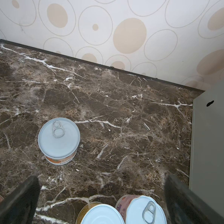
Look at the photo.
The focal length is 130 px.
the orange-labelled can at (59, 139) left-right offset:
Left: 0.076 metres
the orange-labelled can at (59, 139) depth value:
0.236 metres
